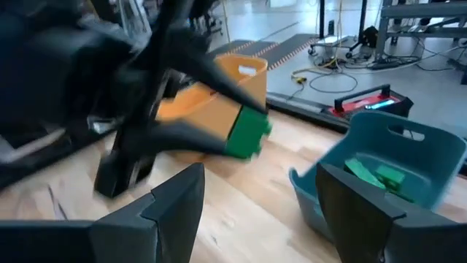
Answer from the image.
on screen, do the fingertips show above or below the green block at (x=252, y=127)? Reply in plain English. In the image, the fingertips are below the green block at (x=252, y=127).
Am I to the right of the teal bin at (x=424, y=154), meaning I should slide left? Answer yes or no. No
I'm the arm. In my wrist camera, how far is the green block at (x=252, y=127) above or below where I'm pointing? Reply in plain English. In the gripper's frame, the green block at (x=252, y=127) sits relative to its pointing line, up or down, at 0.4 centimetres up.
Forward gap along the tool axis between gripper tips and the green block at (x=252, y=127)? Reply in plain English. The gripper's remaining advance to be level with the green block at (x=252, y=127) is 5.0 centimetres.
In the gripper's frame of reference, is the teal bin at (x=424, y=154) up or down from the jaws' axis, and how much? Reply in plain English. The up/down move of the end effector in its own frame that lines it up with the teal bin at (x=424, y=154) is 9.1 centimetres down.
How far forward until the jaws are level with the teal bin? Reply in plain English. Along the gripper's pointing direction, the teal bin lies ahead of the fingertips by 20.7 centimetres.
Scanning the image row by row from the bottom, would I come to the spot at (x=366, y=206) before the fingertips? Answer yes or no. Yes.
